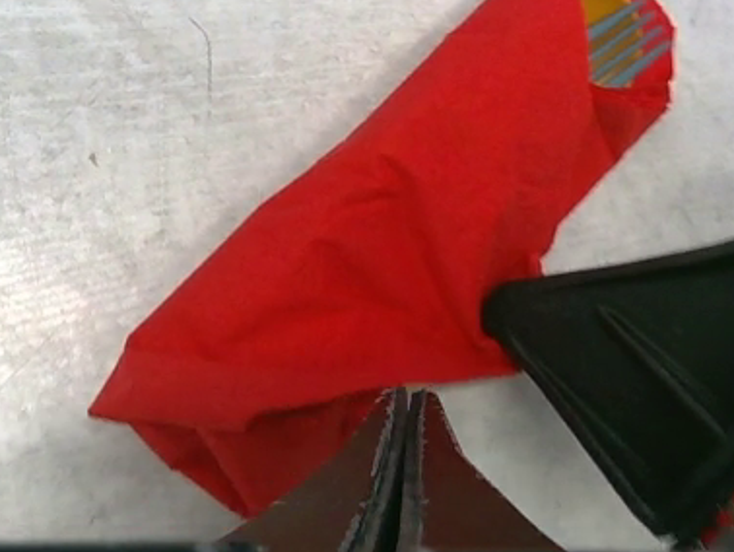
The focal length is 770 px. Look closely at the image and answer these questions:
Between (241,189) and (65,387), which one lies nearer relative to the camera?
(65,387)

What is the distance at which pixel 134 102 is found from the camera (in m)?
0.19

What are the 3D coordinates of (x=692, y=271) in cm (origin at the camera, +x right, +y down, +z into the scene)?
(7.1, -0.1, 16.1)

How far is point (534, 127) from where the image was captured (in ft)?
0.64

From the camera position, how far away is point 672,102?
0.824 ft

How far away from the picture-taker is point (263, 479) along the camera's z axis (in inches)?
6.64

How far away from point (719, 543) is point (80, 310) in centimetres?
14.1

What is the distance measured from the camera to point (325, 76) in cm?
20.7

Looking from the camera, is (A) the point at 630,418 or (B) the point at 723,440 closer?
(B) the point at 723,440

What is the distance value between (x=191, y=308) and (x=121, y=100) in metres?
0.06

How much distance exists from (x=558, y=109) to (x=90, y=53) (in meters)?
0.12

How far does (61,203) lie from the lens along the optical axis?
0.18 metres

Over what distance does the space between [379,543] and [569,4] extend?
16.9 centimetres

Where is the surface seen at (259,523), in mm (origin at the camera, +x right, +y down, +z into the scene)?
(-12, 27, 84)

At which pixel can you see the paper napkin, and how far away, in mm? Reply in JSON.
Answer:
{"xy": [389, 241], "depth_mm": 181}

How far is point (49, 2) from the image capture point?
0.18 meters

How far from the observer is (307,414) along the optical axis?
17.4 centimetres

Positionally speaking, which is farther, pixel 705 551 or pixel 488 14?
pixel 488 14
